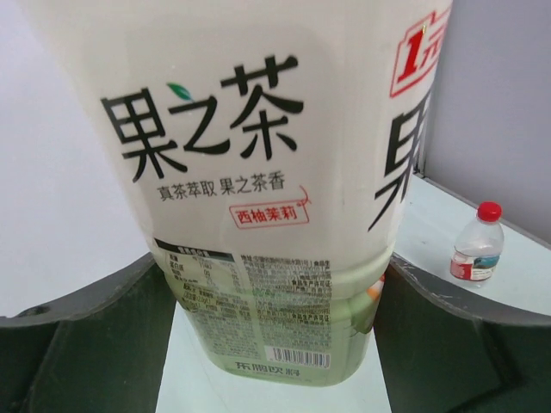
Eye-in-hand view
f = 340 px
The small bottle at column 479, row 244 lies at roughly 0.56 meters from the camera.
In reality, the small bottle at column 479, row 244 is 0.08 meters wide.
